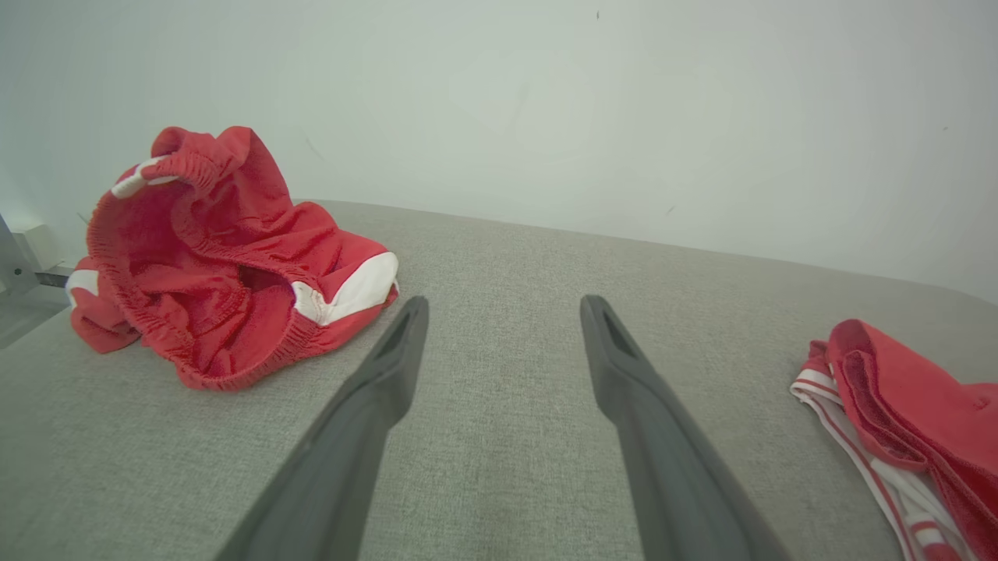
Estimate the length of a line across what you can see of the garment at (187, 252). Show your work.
True span ≈ 13.3 cm
Edges: (112, 187), (306, 356)
Span in the image = √((306 − 112)² + (356 − 187)²) = 257 px
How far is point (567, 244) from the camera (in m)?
0.423
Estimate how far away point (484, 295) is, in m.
0.310
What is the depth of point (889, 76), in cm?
50.0
